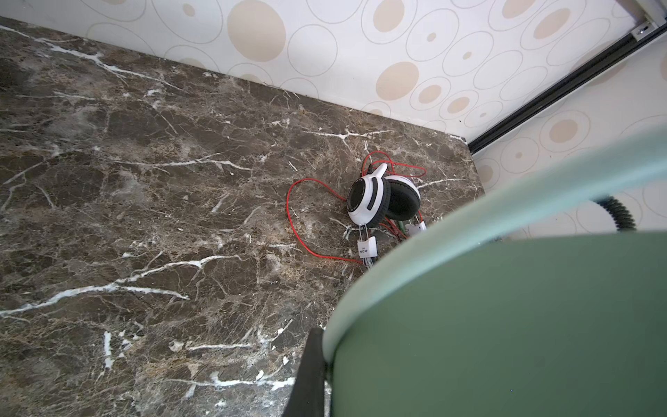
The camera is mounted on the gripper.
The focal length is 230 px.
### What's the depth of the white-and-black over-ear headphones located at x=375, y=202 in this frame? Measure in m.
0.419

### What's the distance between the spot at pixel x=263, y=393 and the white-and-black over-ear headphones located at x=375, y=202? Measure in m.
0.322

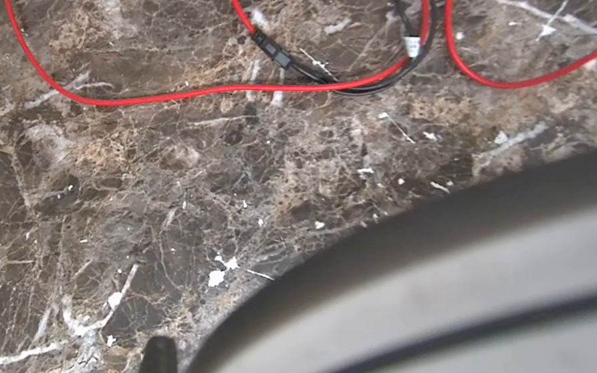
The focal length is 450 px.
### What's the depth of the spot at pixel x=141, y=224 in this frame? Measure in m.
0.268

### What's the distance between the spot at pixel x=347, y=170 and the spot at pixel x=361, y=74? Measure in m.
0.053

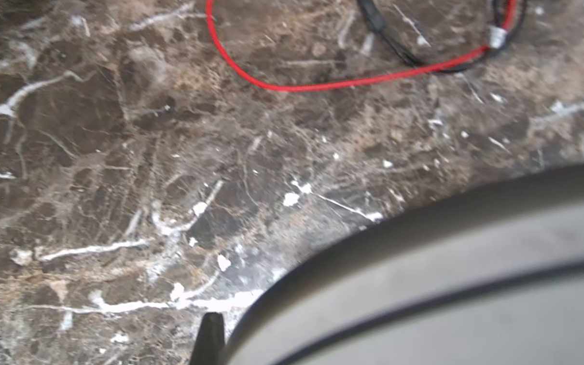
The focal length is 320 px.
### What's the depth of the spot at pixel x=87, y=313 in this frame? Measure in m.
0.223

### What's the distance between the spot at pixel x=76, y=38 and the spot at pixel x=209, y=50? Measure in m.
0.097

